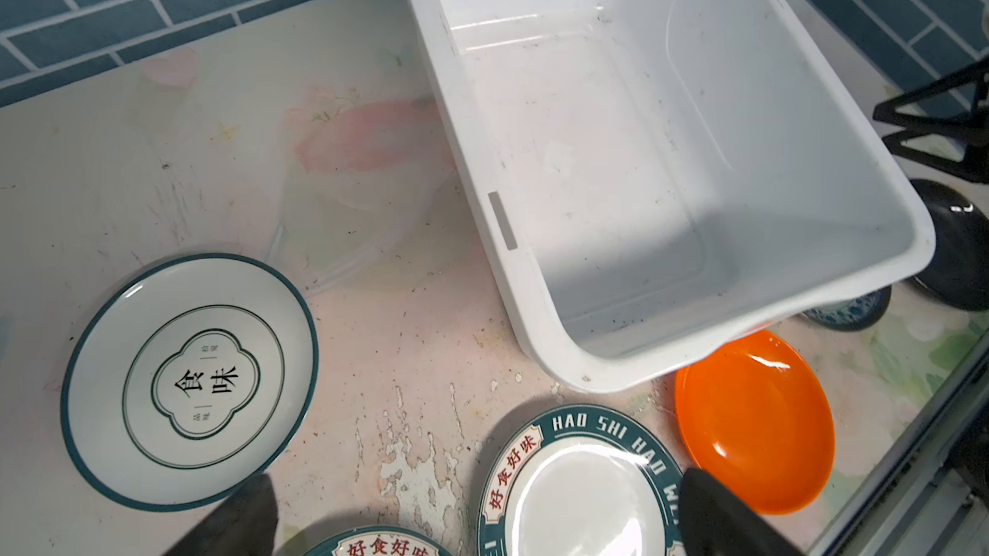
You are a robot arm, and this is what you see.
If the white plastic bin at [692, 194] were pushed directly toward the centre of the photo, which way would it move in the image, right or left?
left
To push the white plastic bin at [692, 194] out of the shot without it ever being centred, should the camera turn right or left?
left
